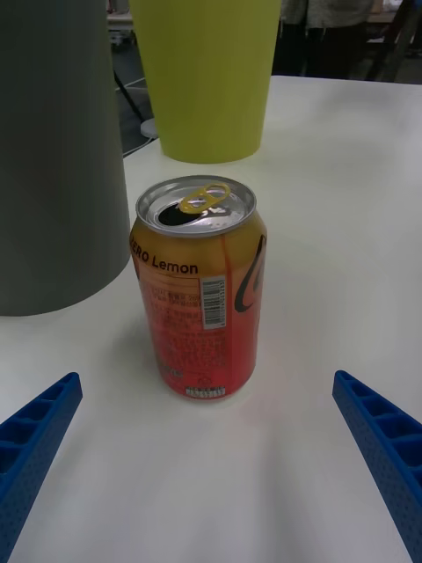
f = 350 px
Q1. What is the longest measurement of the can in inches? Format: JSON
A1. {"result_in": 5.1}

